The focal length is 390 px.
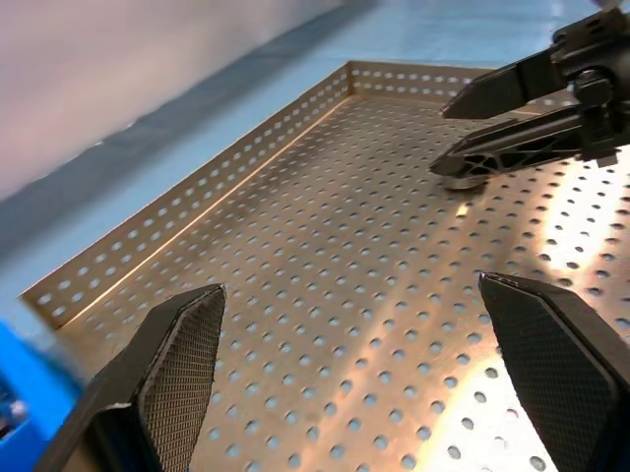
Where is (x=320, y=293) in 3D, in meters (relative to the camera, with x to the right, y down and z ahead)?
(0.002, 0.035, 0.242)

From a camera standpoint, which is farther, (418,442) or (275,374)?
(275,374)

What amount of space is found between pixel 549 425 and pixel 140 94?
592 mm

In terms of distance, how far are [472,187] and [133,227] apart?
0.258 meters

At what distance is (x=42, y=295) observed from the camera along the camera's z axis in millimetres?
258

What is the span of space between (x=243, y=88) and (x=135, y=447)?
0.539m

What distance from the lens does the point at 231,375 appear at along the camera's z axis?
8.42 inches

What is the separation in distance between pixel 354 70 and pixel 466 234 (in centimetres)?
27.0

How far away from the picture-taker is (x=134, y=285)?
285mm

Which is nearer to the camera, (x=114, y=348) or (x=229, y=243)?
(x=114, y=348)

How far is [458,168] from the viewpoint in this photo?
0.245m

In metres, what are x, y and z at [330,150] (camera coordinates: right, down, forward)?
(0.012, -0.081, 0.364)

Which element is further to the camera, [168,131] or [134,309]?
[168,131]

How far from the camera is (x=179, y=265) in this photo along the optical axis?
290 millimetres

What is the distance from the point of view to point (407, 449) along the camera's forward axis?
170 mm

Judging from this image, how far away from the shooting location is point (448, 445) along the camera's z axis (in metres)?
0.168

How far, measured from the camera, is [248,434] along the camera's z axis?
7.42 inches

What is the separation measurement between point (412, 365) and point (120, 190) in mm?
347

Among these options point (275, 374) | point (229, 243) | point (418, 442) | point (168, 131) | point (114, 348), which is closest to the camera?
point (418, 442)

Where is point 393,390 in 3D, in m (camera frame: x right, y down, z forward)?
(0.037, 0.076, 0.190)

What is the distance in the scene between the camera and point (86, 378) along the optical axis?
0.231 metres

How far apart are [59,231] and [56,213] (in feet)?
0.109

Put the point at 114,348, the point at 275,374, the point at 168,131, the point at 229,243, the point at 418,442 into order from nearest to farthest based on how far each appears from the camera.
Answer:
the point at 418,442 < the point at 275,374 < the point at 114,348 < the point at 229,243 < the point at 168,131
